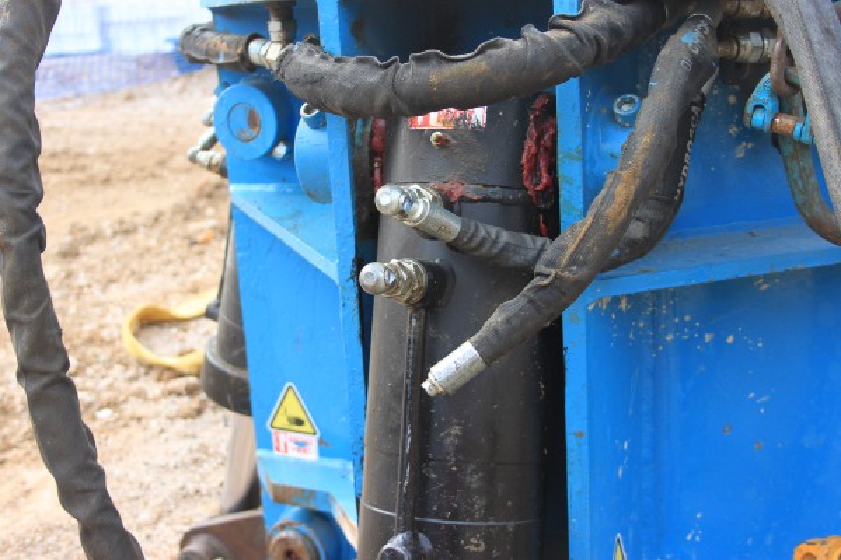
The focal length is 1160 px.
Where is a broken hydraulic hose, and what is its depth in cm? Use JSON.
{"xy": [603, 210], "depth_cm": 103.6}
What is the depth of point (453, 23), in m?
1.36
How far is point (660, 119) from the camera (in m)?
1.04
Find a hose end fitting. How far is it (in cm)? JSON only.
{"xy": [419, 210], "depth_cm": 105.2}
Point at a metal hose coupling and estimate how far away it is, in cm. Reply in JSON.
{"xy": [409, 282], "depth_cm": 111.8}
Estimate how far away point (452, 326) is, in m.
1.20
